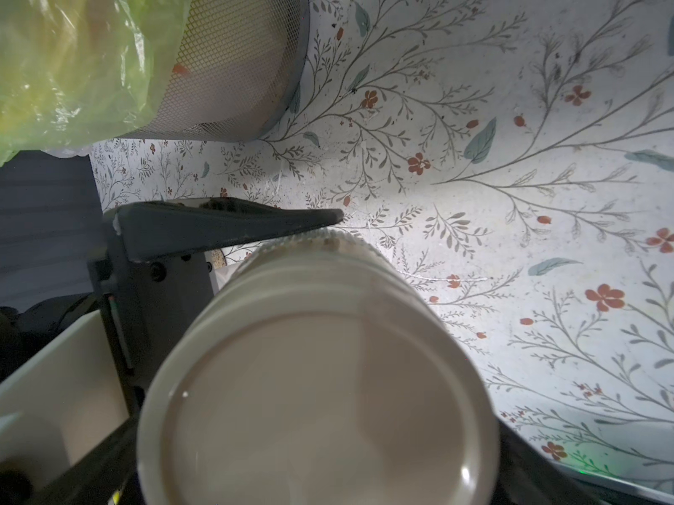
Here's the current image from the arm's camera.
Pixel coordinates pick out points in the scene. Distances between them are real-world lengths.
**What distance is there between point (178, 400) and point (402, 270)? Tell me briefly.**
distance from point (178, 400) to point (402, 270) is roughly 245 millimetres

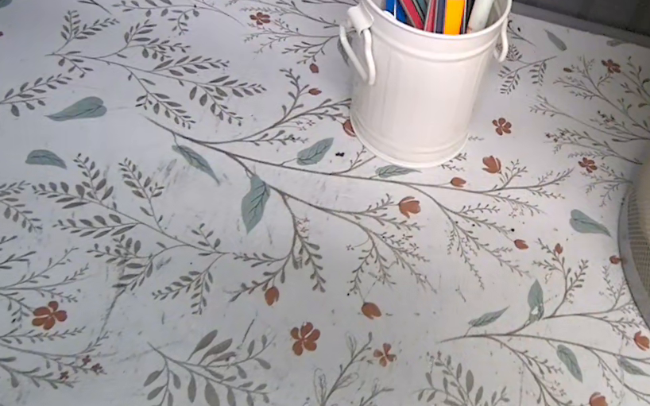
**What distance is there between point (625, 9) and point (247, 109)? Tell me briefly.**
distance from point (625, 9) to point (247, 109) is roughly 390 millimetres

